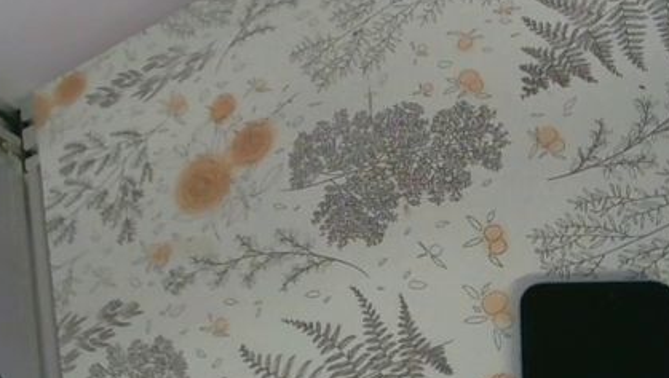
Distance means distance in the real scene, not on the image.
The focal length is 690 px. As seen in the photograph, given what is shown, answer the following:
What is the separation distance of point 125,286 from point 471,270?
21.6 cm

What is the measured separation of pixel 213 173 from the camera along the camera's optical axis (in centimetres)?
44.3

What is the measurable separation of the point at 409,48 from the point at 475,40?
40mm

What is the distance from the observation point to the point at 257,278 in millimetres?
403

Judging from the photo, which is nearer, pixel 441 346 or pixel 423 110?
pixel 441 346

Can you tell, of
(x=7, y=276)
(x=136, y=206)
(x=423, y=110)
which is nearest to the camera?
(x=423, y=110)

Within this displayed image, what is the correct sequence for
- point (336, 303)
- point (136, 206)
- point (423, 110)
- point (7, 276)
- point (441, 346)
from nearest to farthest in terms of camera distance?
point (441, 346), point (336, 303), point (423, 110), point (136, 206), point (7, 276)

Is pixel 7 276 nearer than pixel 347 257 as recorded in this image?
No

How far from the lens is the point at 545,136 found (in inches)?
14.71

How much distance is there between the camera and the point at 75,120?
506 mm

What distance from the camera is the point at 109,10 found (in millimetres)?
509

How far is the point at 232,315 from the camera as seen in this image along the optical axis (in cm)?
40.0

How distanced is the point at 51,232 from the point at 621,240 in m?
0.36

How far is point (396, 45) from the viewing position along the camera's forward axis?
43.0 centimetres

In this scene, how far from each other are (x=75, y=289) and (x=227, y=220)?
114mm

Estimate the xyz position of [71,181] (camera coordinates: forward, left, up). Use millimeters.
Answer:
(485, 187, 6)

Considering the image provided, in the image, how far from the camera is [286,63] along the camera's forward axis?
456 mm

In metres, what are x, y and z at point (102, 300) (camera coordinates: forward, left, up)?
(0.436, 0.147, -0.070)

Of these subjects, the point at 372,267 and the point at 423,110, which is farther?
the point at 423,110

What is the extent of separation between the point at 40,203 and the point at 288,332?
234 mm

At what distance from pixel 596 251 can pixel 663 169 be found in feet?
0.17

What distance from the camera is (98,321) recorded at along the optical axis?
16.96 inches

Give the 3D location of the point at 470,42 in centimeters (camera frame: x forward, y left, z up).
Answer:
(41.3, -8.1, 8.8)
